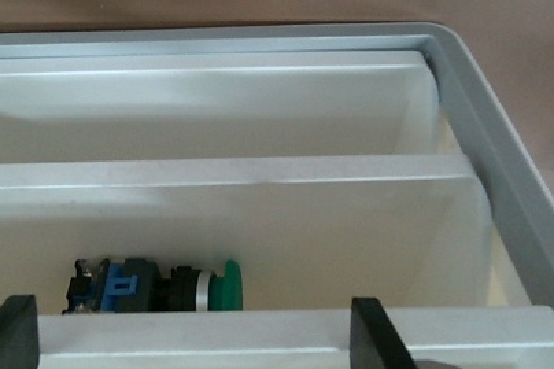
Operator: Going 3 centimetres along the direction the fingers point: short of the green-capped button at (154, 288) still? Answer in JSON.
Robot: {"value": true}
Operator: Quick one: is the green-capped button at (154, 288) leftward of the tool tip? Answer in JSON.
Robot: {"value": true}
